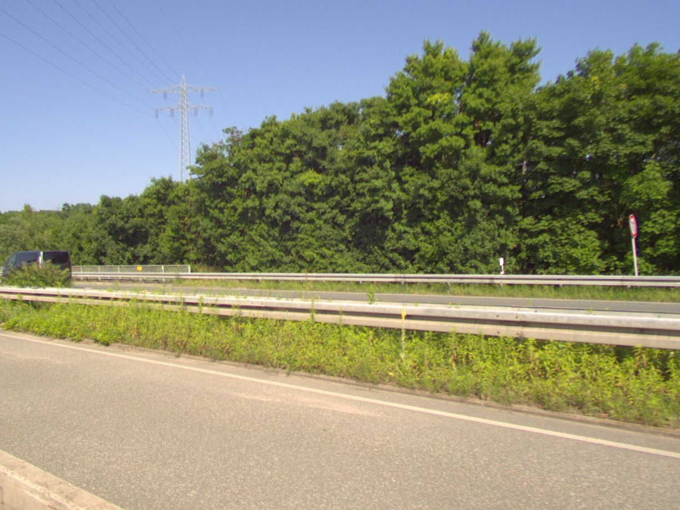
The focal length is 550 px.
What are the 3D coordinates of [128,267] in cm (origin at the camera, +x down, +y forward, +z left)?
(95, 4009, 1607)

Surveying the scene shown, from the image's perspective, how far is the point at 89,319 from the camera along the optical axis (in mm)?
10432

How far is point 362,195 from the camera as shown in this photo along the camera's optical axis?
91.9 feet

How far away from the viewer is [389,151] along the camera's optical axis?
84.4 ft

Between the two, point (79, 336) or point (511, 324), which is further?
point (79, 336)

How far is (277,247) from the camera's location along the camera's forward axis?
1220 inches

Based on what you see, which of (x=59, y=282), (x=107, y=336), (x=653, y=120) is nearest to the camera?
(x=107, y=336)

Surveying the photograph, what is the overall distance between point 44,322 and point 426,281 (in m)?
15.0

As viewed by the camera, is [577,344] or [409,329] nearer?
[577,344]

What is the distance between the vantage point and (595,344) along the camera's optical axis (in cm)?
653

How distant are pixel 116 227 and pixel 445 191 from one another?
24.6 metres

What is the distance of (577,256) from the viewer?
76.2 feet

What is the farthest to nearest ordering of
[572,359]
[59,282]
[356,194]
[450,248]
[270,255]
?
[270,255] > [356,194] > [450,248] > [59,282] > [572,359]

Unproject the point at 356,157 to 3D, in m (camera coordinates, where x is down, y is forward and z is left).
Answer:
(-4.89, 28.69, -0.80)

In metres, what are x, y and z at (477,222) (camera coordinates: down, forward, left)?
(-1.32, 24.41, -5.70)

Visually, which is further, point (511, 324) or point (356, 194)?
point (356, 194)

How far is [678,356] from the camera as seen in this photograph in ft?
20.8

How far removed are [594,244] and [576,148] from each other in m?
3.91

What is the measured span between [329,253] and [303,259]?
11.7ft

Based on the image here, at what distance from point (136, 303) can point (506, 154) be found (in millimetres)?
17779

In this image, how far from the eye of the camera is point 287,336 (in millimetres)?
8118

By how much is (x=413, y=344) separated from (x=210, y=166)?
27.0 metres

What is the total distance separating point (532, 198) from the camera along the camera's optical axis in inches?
1066
